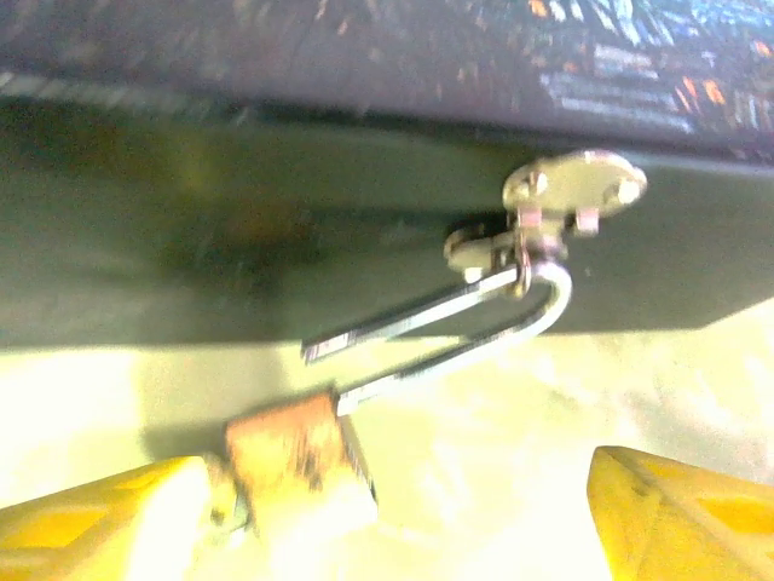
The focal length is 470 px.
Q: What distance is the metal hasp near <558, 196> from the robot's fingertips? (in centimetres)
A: 6.0cm
